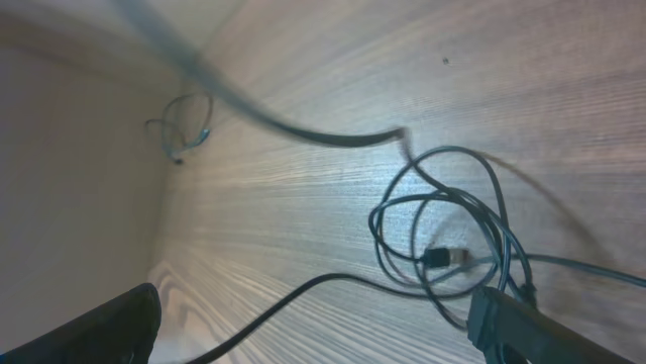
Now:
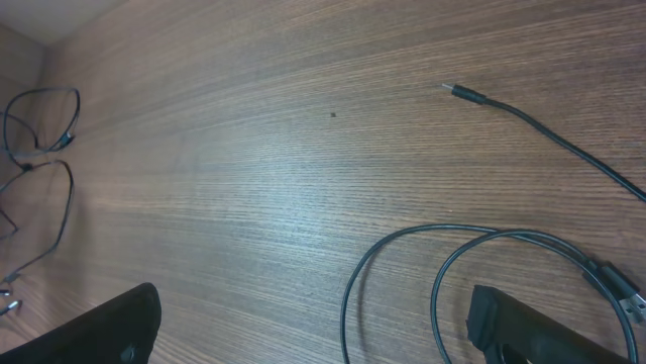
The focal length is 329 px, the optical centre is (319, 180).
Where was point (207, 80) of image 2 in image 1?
[315, 57]
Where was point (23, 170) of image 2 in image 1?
[177, 164]
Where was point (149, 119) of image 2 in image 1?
[268, 104]
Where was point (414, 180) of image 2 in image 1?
[547, 110]
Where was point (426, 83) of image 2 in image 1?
[557, 0]
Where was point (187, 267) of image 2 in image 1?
[309, 228]
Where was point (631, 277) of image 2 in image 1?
out of view
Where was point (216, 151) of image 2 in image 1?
[329, 120]
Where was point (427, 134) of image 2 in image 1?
[562, 57]
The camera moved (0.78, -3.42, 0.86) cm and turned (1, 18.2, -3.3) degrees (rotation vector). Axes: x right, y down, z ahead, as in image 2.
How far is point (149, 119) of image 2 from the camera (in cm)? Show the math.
In image 1: (268, 104)
Lens distortion: small
Corrected for the turn = (268, 104) rotated by (-1, -18.2, 3.3) degrees = (157, 96)
Parallax in y = 96 - 119 = -23 px
Pixels from centre = 96 - 180 = -84 px
Depth = (focal length * move down - pixels from centre * move ahead) / parallax = (329 * (-3.42) - (-84) * 0.86) / (-23) = (-1125.18 - (-72.24)) / (-23) = -1052.94 / (-23) = 45.8 cm
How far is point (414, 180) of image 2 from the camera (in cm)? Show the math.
In image 1: (547, 110)
Lens distortion: small
Corrected for the turn = (547, 110) rotated by (-1, -18.2, 3.3) degrees = (419, 134)
Parallax in y = 134 - 180 = -46 px
Pixels from centre = 134 - 180 = -46 px
Depth = (focal length * move down - pixels from centre * move ahead) / parallax = (329 * (-3.42) - (-46) * 0.86) / (-46) = (-1125.18 - (-39.56)) / (-46) = -1085.62 / (-46) = 23.6 cm
